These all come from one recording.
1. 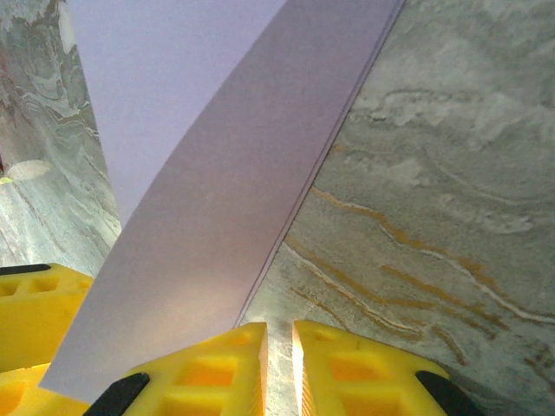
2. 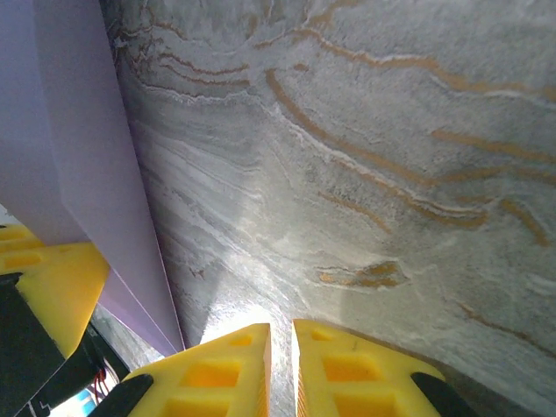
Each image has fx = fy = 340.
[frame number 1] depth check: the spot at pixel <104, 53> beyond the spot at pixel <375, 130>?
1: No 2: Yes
2
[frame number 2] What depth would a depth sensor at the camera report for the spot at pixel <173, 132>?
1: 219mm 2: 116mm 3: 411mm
2
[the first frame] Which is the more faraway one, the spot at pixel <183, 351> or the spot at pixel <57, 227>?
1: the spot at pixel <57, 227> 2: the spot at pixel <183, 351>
1
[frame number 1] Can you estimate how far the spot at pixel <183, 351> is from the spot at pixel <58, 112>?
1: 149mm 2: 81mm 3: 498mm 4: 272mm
1
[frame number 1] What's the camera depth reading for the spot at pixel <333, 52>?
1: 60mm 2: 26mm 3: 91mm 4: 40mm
1
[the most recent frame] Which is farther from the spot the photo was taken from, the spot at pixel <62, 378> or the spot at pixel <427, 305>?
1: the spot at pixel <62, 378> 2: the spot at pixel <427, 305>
1
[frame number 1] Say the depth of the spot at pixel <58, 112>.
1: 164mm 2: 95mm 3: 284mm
1
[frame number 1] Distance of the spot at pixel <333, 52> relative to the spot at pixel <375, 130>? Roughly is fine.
16mm.
